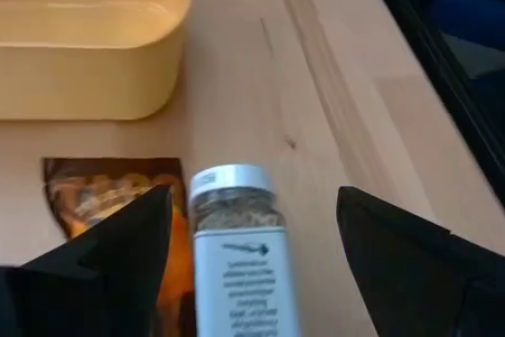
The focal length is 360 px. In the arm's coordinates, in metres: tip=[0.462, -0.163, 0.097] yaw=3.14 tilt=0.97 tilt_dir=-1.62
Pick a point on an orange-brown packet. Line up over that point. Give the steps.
Orange-brown packet: pixel (112, 195)
Spot straight below the gripper: (229, 260)
Error right in the picture: about -0.060 m
Error up in the picture: about 0.041 m
Picture right, in the arm's axes = (cos(yaw), sin(yaw)) = (cos(3.14), sin(3.14)) = (-1.000, 0.002)
Picture up, in the arm's axes = (-sin(yaw), cos(yaw)) = (-0.002, -1.000)
Move = error right * picture right + error up * picture up = -0.060 * (-1.000, 0.002) + 0.041 * (-0.002, -1.000) = (0.060, -0.041) m
New position = tip + move = (0.462, -0.163) + (0.060, -0.041) = (0.522, -0.204) m
Distance to move = sqrt(0.060^2 + (-0.041)^2) = 0.073 m
Lined up to begin with (within 0.02 m)? 0.073 >= 0.02, so no
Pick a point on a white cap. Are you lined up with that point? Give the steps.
White cap: pixel (233, 178)
Spot straight below the gripper: (229, 260)
Error right in the picture: about 0.003 m
Error up in the picture: about 0.038 m
Picture right, in the arm's axes = (cos(yaw), sin(yaw)) = (cos(3.14), sin(3.14)) = (-1.000, 0.002)
Picture up, in the arm's axes = (-sin(yaw), cos(yaw)) = (-0.002, -1.000)
Move = error right * picture right + error up * picture up = 0.003 * (-1.000, 0.002) + 0.038 * (-0.002, -1.000) = (-0.003, -0.038) m
New position = tip + move = (0.462, -0.163) + (-0.003, -0.038) = (0.459, -0.201) m
Distance to move = sqrt((-0.003)^2 + (-0.038)^2) = 0.038 m
Lined up (within 0.02 m)? 0.038 >= 0.02, so no
